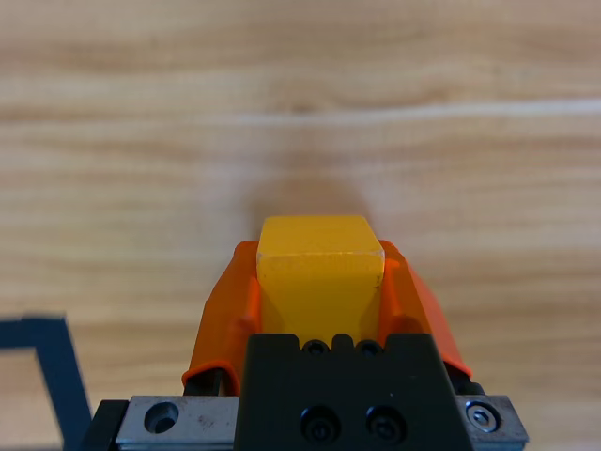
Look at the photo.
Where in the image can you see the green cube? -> I can't find the green cube in this picture.
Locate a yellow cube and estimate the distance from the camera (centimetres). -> 319,272, 12 centimetres
